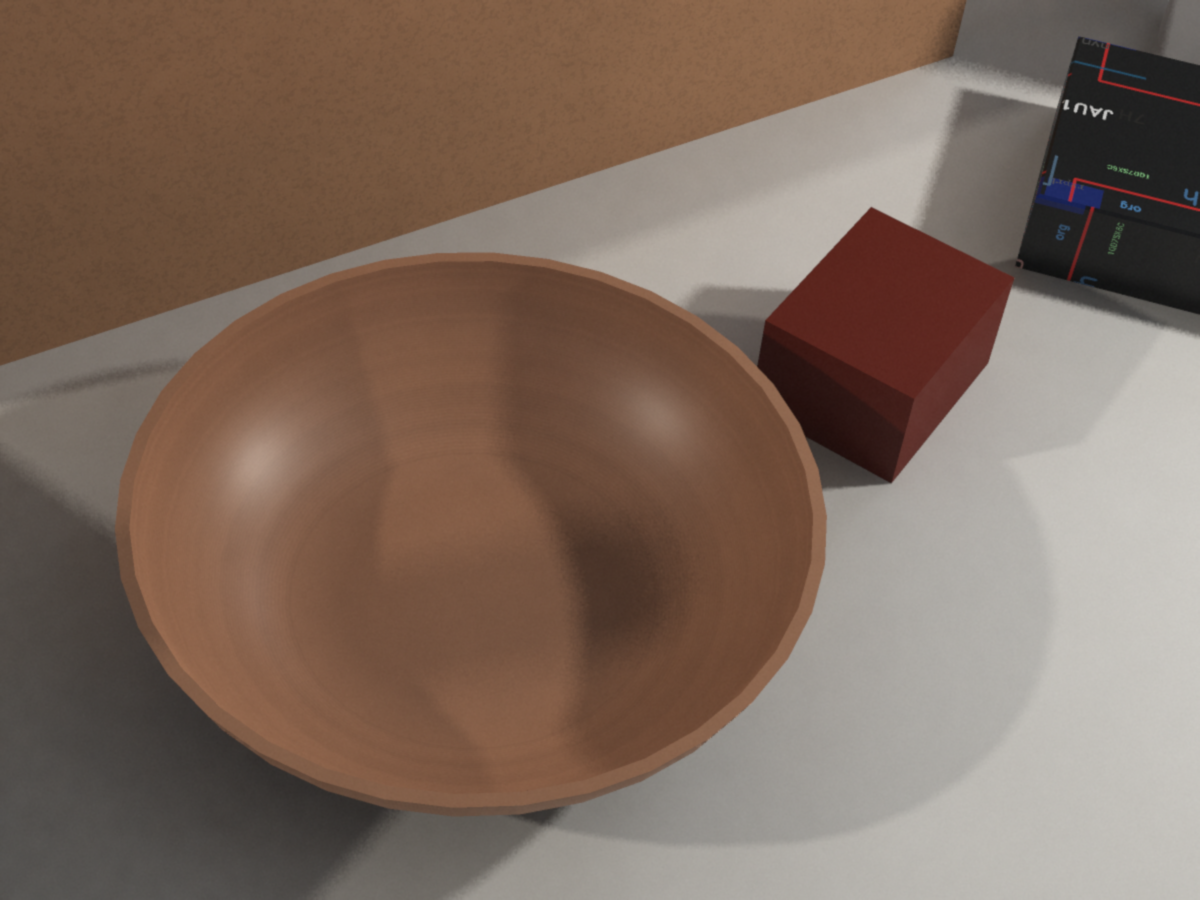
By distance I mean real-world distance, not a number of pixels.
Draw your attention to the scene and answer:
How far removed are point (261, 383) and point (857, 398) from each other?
0.142 m

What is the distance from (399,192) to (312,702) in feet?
0.511

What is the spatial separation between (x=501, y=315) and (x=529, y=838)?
5.18 inches

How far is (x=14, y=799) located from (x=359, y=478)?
0.109 meters

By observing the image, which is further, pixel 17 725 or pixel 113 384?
pixel 113 384

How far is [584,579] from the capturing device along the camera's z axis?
46.2 centimetres

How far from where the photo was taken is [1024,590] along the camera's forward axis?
473 mm

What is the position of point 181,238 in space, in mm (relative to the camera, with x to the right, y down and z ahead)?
(-105, -53, 499)

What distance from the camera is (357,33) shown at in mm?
481

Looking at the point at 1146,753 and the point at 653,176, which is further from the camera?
the point at 653,176

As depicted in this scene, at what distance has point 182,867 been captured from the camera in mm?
412

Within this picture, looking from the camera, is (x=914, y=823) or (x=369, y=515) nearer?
(x=914, y=823)

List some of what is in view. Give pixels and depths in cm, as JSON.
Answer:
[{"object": "bowl", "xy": [471, 532], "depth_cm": 46.9}]

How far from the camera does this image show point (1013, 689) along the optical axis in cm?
45.4

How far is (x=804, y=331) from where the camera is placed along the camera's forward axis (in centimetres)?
48.0

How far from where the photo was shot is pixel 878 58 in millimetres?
587

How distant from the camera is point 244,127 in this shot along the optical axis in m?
0.484

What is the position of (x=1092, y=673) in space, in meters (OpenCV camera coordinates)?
(0.113, 0.051, 0.458)
